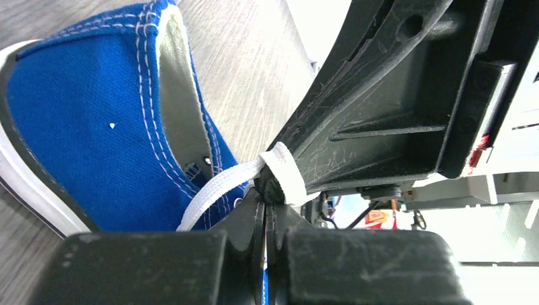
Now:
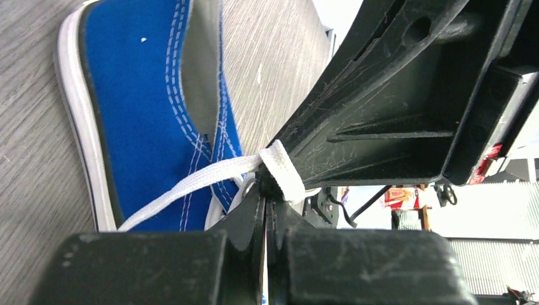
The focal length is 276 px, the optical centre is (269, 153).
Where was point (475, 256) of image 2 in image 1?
hidden
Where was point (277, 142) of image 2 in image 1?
moved
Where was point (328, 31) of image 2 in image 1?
[312, 63]
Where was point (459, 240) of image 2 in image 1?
hidden
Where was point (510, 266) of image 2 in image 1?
[480, 289]
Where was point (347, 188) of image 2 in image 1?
[334, 207]
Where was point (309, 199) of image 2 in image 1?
[304, 212]
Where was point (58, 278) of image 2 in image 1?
on the gripper
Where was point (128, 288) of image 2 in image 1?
on the gripper
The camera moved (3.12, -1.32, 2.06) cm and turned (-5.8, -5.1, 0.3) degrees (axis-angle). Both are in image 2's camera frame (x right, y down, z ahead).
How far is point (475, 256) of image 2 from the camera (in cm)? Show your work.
Match in image 1: hidden, so can't triangulate
Depth ≈ 307.0 cm
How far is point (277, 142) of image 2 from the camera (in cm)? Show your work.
Match in image 1: it moved, so can't triangulate
Depth ≈ 11.0 cm
